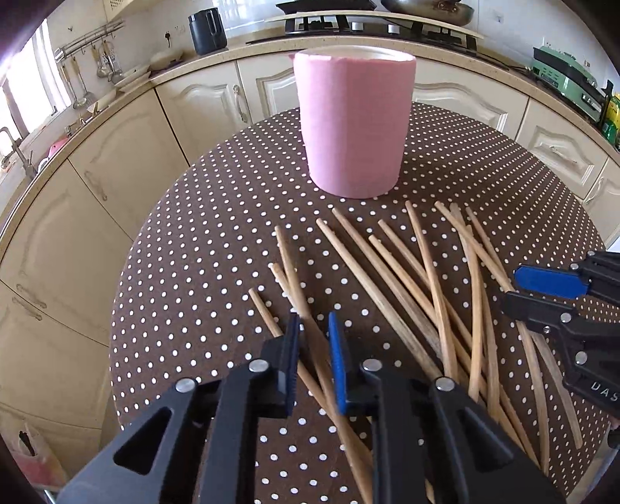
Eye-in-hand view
1. upright pink cylindrical holder visible? Return a boolean.
true
2. What distance is there between the spot at (425, 285) and the spot at (234, 278)? In m, please. Reply in plain English.
Best guess: 0.128 m.
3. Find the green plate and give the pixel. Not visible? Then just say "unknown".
unknown
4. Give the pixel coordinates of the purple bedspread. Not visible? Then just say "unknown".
unknown
5. What's the distance from my viewpoint to the round brown polka-dot table at (193, 271)? In m, please. Reply in plain English. Not visible? Then just say "unknown".
Maybe 0.164 m.
